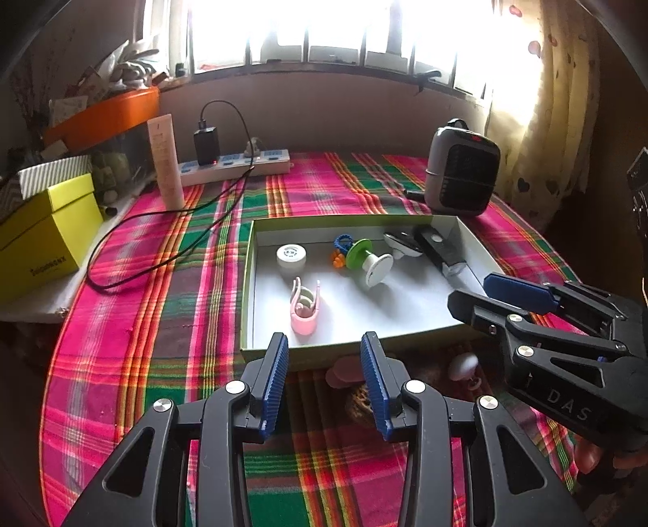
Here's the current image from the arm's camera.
Point (318,73) — depth?
~44.2 cm
Is it point (428,404) or point (210,307) that's farther from the camera?
point (210,307)
Looking at this photo, what's the depth of point (303,411)?
~14.7 cm
Where along the depth axis is point (374,399), counting from the camera?
~8.1 cm
How far is point (316,187) from me, looking through this camera?
~37.4 cm
What is the depth value of point (374,187)?
~39.1 cm
Point (303,411) is how far from point (318,73)?
~63.1 cm
